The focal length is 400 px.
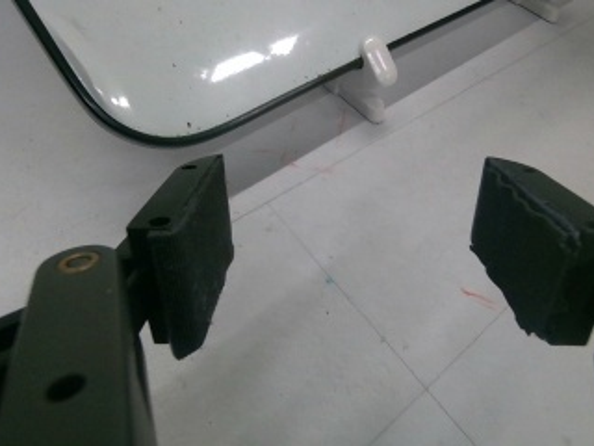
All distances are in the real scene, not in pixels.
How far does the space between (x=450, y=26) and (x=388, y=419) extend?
233mm

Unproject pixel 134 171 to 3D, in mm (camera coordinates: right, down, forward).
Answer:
(-68, -22, 176)

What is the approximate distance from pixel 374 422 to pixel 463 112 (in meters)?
0.159

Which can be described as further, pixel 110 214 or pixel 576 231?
pixel 110 214

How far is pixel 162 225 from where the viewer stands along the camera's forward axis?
80 mm

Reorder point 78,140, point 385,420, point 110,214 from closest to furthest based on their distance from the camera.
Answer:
1. point 385,420
2. point 110,214
3. point 78,140

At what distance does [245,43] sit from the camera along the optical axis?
15.3 centimetres

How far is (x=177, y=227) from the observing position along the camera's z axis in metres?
0.078

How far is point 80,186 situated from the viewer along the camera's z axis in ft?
0.562

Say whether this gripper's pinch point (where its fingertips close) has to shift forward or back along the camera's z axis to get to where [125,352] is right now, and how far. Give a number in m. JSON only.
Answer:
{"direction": "back", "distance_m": 0.047}

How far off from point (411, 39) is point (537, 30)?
0.423 feet

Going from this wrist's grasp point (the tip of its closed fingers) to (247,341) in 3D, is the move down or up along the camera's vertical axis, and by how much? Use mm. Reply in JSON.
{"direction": "down", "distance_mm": 45}

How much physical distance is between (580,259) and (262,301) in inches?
4.05

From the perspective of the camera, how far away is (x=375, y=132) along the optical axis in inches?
7.70

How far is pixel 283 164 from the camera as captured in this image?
0.182m

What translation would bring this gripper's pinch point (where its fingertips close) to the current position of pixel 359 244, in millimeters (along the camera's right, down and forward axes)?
(12, 13, 55)

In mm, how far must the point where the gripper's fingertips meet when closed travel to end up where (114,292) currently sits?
59

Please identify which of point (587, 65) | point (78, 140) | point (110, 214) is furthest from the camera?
point (587, 65)

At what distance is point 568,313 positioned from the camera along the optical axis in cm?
7.5

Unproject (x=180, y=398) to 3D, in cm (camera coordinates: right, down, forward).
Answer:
(-3.6, 5.5, 12.9)

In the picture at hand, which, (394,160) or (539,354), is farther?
(394,160)

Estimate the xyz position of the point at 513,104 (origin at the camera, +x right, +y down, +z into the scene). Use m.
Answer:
(0.119, -0.065, 0.213)

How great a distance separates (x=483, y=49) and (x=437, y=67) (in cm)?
4.0

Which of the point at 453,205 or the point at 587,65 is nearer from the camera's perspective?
the point at 453,205

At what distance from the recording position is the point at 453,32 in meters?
0.245

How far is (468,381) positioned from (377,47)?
0.459 feet

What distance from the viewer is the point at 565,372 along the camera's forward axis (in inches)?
5.38
